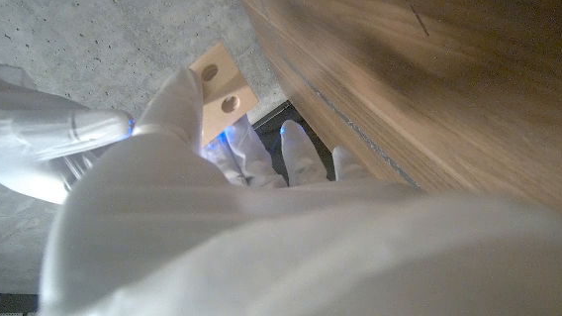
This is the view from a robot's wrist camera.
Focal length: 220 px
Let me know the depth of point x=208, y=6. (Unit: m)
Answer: About 0.599m.
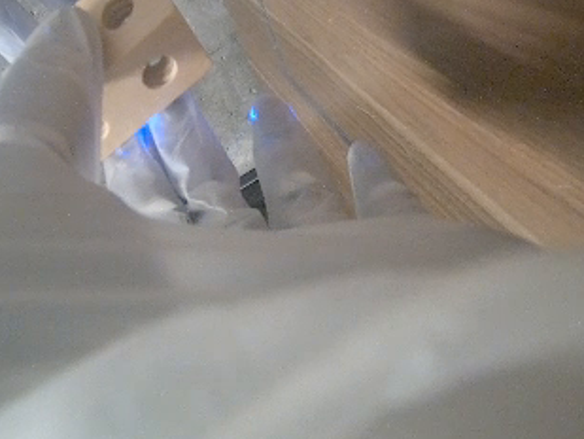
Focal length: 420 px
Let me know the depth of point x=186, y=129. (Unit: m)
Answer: About 0.149m.
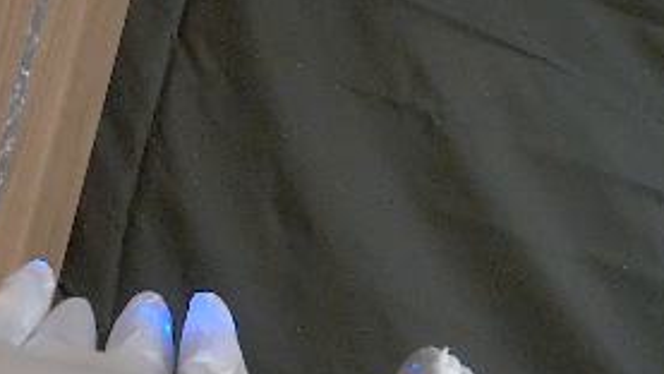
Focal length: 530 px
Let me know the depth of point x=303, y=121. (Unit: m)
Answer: About 0.568m.
